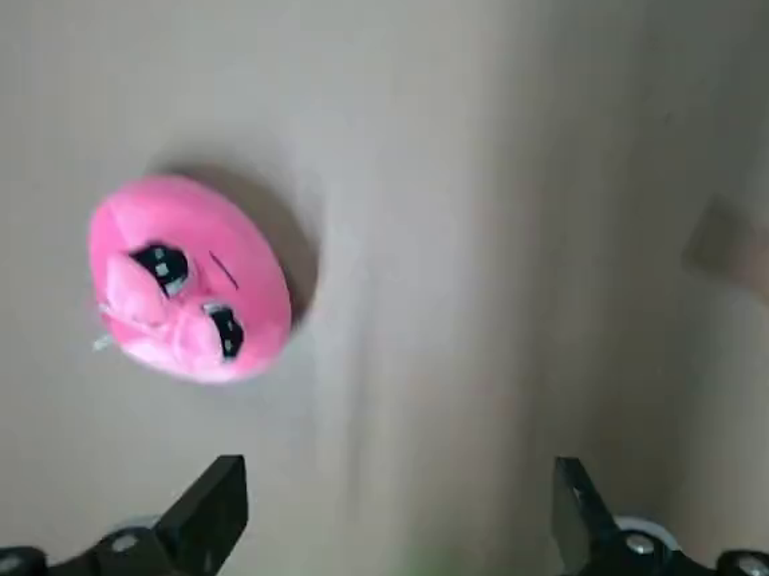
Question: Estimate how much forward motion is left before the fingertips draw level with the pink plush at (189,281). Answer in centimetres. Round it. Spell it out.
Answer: Twenty-three centimetres.

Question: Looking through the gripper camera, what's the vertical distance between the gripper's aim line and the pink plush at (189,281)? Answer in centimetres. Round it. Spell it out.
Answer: Up three centimetres.

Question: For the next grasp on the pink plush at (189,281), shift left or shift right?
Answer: Left.

